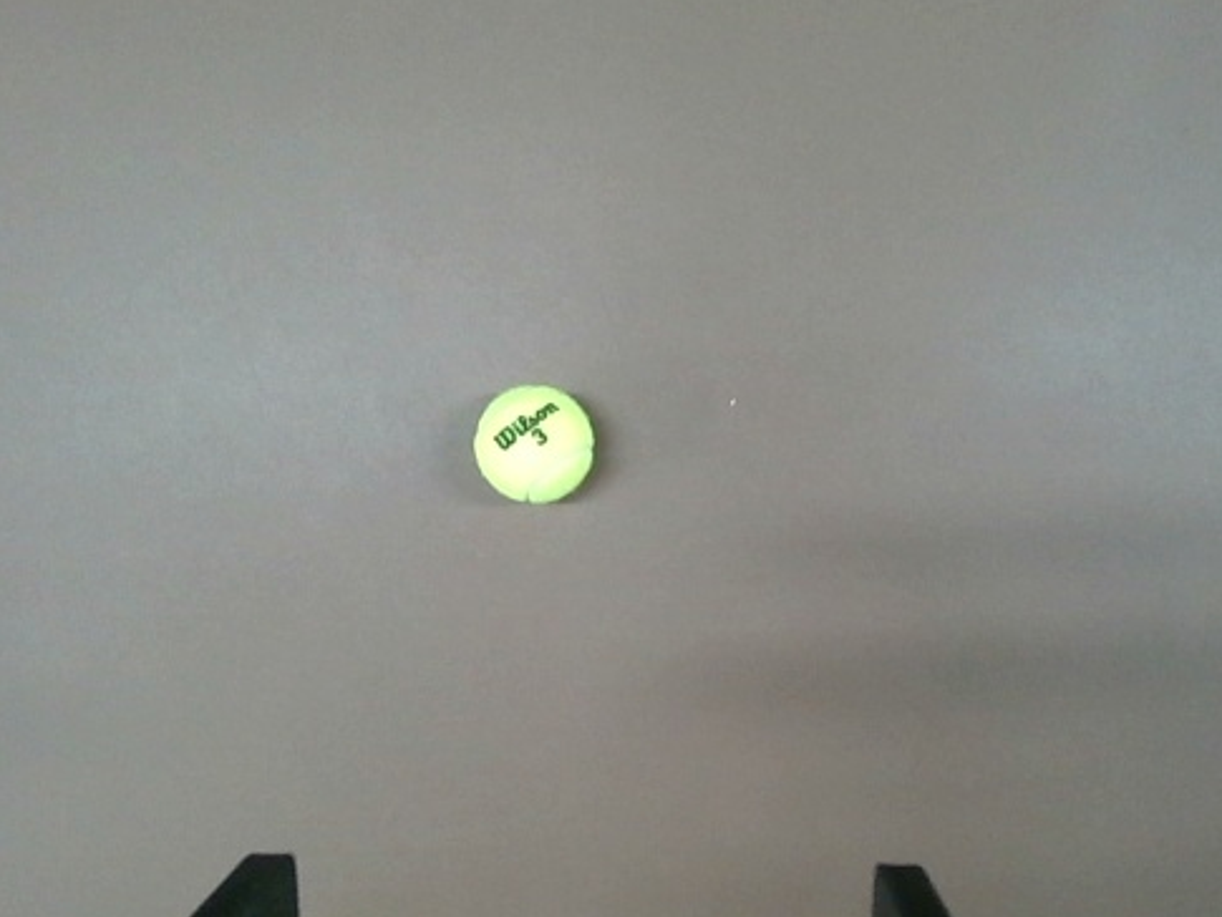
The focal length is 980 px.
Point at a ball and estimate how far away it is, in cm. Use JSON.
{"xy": [535, 437], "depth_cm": 54.8}
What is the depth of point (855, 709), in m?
0.629
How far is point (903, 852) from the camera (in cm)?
63.9
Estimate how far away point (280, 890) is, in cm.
14.8
